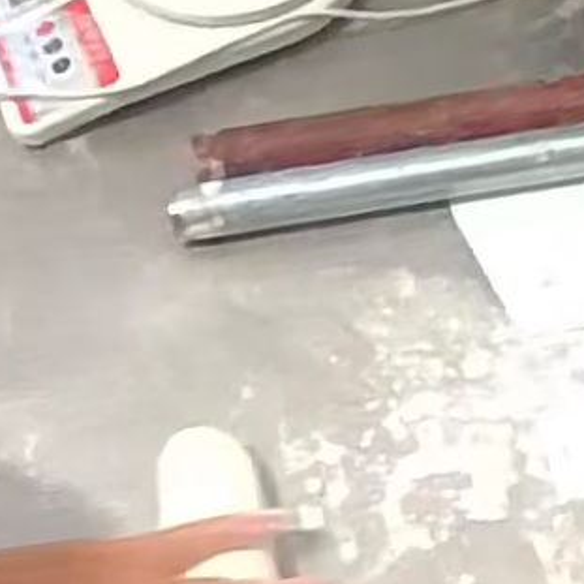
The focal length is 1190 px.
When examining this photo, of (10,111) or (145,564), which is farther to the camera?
(10,111)

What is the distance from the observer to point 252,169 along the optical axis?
57.0cm

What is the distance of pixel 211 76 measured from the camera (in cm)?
62.4

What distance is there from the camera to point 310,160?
1.870ft

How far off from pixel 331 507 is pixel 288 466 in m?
0.03

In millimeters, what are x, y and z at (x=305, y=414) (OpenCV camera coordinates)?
(6, 53, 524)

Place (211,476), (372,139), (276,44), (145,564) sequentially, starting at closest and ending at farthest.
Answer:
(145,564) → (211,476) → (372,139) → (276,44)

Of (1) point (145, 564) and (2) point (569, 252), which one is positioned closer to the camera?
(1) point (145, 564)

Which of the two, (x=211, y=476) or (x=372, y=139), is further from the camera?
(x=372, y=139)

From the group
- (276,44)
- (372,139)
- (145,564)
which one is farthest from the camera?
(276,44)

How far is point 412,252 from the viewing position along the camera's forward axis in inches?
22.14

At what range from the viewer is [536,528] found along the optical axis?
0.48m

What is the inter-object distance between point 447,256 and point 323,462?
0.12m

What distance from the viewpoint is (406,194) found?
1.862 feet

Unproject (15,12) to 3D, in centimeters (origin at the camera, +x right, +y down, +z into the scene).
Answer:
(-14.7, -15.0, 64.4)

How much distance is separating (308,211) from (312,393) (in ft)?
0.31

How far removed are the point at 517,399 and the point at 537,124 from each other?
0.452 feet

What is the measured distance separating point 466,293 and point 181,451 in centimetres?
14.7

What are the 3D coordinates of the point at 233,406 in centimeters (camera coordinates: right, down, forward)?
(-2.6, 5.1, 53.9)

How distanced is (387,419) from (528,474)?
0.216ft

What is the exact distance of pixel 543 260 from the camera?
551mm

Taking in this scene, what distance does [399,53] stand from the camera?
2.083ft

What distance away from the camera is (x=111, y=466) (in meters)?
0.53
